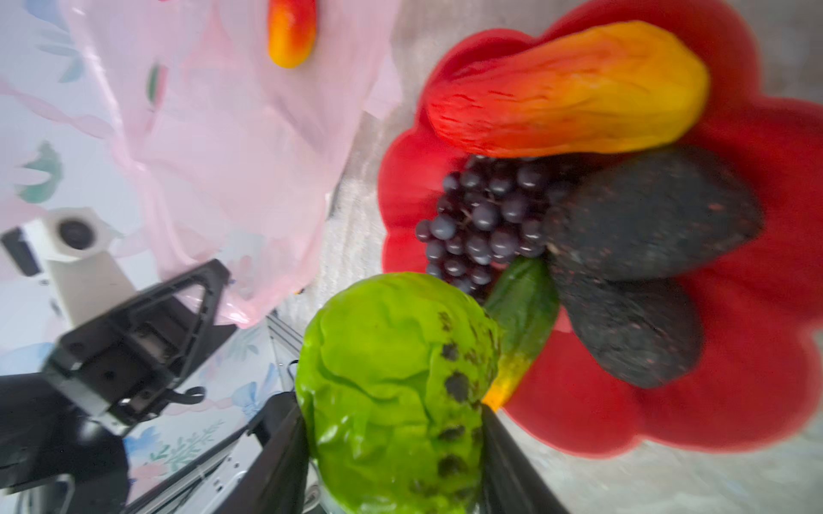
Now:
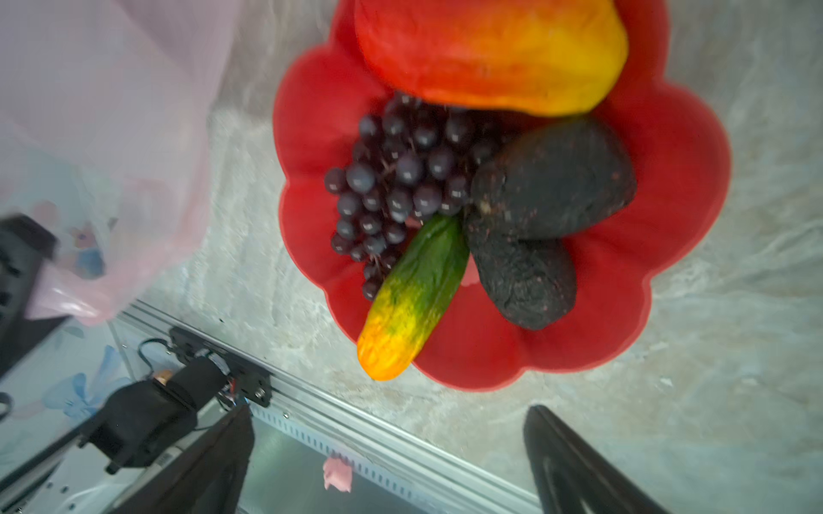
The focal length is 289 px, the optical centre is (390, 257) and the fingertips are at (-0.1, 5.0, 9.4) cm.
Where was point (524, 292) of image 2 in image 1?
[620, 340]
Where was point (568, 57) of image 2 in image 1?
[623, 100]
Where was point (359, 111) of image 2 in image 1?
[443, 171]
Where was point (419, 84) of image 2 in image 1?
[482, 146]
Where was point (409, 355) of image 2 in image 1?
[495, 399]
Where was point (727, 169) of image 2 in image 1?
out of view
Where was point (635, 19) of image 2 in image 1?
[711, 46]
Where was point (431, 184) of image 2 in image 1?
[507, 228]
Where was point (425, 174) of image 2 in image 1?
[500, 220]
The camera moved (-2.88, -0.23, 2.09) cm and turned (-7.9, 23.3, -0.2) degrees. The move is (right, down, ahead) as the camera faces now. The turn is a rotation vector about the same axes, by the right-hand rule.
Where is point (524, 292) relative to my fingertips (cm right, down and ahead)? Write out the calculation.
In image 1: (620, 340)
Lens distortion: small
With the camera's turn undone = (620, 340) rotated by (7.9, -23.3, 0.2) degrees = (465, 287)
Disparity in x = 465 − 524 = -59 px
Pixels from centre = 465 − 390 = 75 px
Depth = (focal length × move right − pixels from centre × move ahead) ÷ disparity = (289 × (-2.88) − 75 × 2.09) ÷ (-59) = (-832.32 − 156.75) ÷ (-59) = -989.07 ÷ (-59) = 16.8 cm
Right of the camera = (x − centre x) × depth ÷ focal length = (524 − 390) × 16.8 ÷ 289 = 7.8 cm
Down from the camera = (y − centre y) × depth ÷ focal length = (292 − 257) × 16.8 ÷ 289 = 2.0 cm
From the fingertips = (right, down, depth) − fingertips = (7.8, 2.0, 16.8) − (-0.1, 5.0, 9.4) = (7.9, -3.0, 7.4) cm
Between the fingers? no
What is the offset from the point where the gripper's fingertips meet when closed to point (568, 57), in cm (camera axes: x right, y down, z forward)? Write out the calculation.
In image 1: (623, 100)
Lens distortion: small
With the camera's turn undone = (623, 100) rotated by (7.9, -23.3, 0.2) degrees = (481, 84)
Disparity in x = 481 − 568 = -87 px
Pixels from centre = 481 − 390 = 91 px
Depth = (focal length × move right − pixels from centre × move ahead) ÷ disparity = (289 × (-2.88) − 91 × 2.09) ÷ (-87) = (-832.32 − 190.19) ÷ (-87) = -1022.51 ÷ (-87) = 11.8 cm
Right of the camera ≈ 7.4 cm
Down from the camera ≈ -7.7 cm
From the fingertips = (right, down, depth) − fingertips = (7.4, -7.7, 11.8) − (-0.1, 5.0, 9.4) = (7.5, -12.7, 2.4) cm
Between the fingers? no
